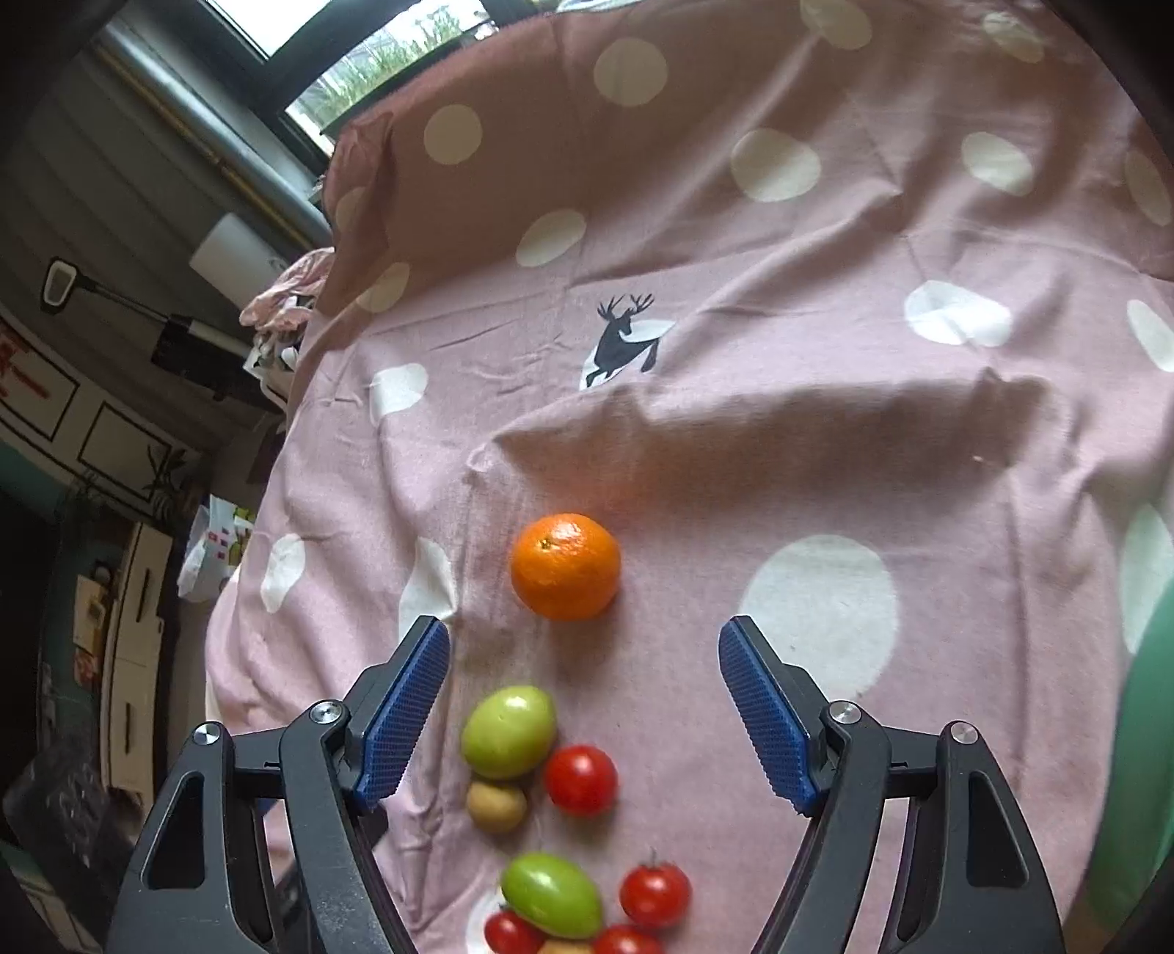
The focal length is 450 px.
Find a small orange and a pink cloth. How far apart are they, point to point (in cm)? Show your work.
Small orange: at (564, 561), depth ≈ 17.7 cm
Pink cloth: at (882, 233), depth ≈ 20.0 cm
Offset across the image ≈ 27.2 cm
Depth offset = 20.0 - 17.7 = 2.3 cm
Straight-line distance = √(offset across the image² + depth offset²) = √(27.2² + 2.3²) = 27.3 cm
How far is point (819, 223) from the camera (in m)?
0.22
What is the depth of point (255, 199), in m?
0.65
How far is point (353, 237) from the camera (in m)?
0.40
